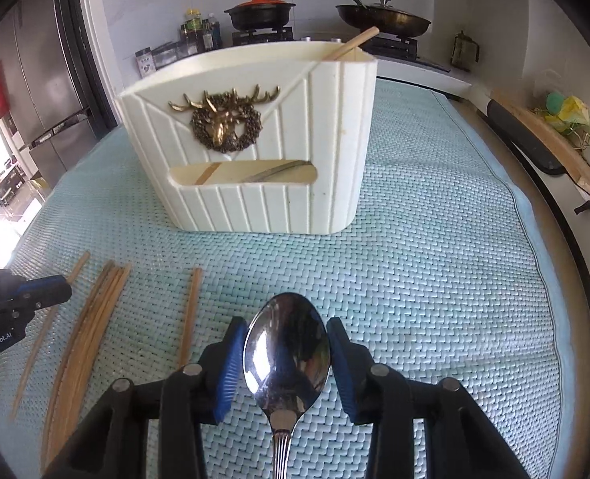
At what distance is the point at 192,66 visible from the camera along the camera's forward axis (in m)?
0.172

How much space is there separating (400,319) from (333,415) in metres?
0.074

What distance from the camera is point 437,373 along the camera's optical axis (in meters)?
0.118

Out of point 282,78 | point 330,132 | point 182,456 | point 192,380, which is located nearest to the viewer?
point 182,456

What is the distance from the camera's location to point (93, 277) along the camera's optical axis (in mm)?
172

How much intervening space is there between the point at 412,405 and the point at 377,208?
0.578 ft

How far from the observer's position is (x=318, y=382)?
92mm

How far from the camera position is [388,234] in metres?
0.187

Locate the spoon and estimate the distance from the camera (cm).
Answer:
(287, 357), 9.4 cm

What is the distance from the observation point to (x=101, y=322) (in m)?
0.142

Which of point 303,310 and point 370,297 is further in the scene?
point 370,297

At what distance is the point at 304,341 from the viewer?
0.322 ft

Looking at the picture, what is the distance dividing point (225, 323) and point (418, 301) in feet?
0.428

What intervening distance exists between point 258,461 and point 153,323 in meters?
0.115

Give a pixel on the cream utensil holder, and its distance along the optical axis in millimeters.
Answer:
(249,141), 121 millimeters

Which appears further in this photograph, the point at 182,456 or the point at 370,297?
the point at 370,297

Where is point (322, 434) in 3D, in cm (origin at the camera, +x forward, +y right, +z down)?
(10.3, 1.7, 10.5)

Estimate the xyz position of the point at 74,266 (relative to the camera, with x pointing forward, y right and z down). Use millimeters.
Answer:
(181, -232, 23)

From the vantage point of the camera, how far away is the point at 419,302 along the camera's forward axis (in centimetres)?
15.0
